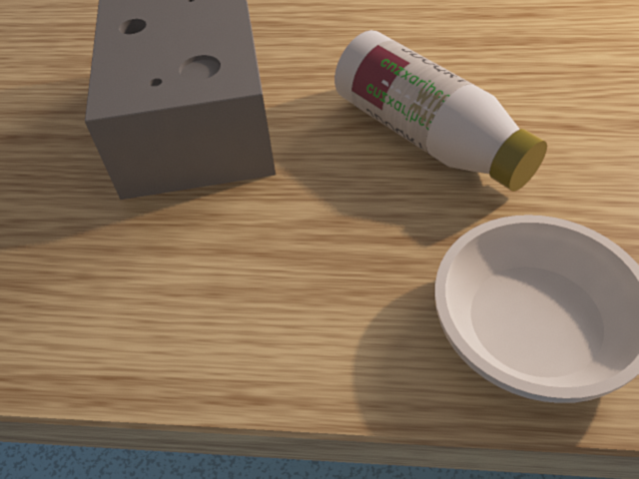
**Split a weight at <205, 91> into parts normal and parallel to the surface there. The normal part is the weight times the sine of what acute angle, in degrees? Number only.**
90

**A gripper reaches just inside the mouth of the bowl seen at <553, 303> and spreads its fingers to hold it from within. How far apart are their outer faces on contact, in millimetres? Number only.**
85

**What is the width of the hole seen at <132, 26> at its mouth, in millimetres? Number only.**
16

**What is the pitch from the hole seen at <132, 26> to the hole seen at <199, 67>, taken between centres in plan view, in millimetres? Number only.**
62

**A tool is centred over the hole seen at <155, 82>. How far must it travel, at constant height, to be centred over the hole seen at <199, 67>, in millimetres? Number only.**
25

